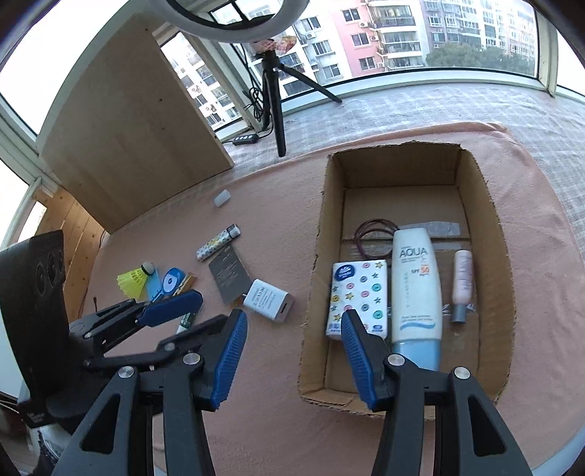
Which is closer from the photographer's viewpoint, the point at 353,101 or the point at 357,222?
the point at 357,222

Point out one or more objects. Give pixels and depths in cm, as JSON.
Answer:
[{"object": "open brown cardboard box", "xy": [320, 259], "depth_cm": 20.5}, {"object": "pale blue cap", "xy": [425, 353], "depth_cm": 14.5}, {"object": "grey cap", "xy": [458, 313], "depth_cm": 15.9}]

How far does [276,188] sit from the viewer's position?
1.179 ft

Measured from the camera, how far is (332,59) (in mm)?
393

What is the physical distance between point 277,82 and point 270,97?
3.1 cm

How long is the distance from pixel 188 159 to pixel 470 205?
49.1cm

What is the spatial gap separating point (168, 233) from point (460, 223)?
0.500 m

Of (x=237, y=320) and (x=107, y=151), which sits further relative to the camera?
(x=107, y=151)

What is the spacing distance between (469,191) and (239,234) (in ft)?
1.026

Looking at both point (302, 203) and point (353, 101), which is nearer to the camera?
point (302, 203)

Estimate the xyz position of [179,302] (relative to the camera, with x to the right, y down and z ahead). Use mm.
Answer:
(-96, 53, 175)

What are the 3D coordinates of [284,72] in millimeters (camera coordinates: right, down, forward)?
(-14, -299, 339)

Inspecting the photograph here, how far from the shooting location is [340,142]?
0.360 meters

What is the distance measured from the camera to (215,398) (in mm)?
58

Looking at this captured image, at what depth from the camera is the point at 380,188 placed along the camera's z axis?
0.912 feet

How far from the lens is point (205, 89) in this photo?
437mm

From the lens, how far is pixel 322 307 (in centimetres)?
20.1

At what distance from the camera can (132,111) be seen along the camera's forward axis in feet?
1.093
